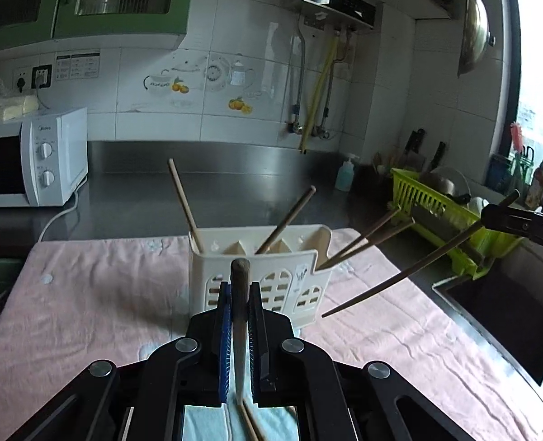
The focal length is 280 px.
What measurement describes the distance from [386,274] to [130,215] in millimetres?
631

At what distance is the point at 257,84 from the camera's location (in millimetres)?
1007

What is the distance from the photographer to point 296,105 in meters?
1.085

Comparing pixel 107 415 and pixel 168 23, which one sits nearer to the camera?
pixel 107 415

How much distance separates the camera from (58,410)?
4.1 centimetres

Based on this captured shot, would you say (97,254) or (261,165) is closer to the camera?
(97,254)

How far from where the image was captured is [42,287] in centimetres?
33.3

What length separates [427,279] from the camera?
618 millimetres

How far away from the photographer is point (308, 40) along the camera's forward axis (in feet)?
3.233

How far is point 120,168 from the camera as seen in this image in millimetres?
920

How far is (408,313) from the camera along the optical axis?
45.9 cm

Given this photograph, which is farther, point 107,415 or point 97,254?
point 97,254

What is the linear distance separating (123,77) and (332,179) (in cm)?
96.8

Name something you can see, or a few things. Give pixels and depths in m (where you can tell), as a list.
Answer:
- sink (510, 326)
- green dish rack (451, 208): 0.680 m
- soap bottle (345, 174): 1.134 m
- pink towel (80, 312): 0.321 m
- white microwave (16, 163): 0.478 m
- steel counter (238, 180): 1.041 m

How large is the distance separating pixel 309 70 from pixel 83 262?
3.528 feet

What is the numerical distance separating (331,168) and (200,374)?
127.2 cm

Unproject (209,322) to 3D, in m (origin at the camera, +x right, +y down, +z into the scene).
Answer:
(-0.021, 0.036, 0.092)

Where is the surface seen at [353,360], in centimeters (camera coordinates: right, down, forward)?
(12.1, 19.8, 35.0)
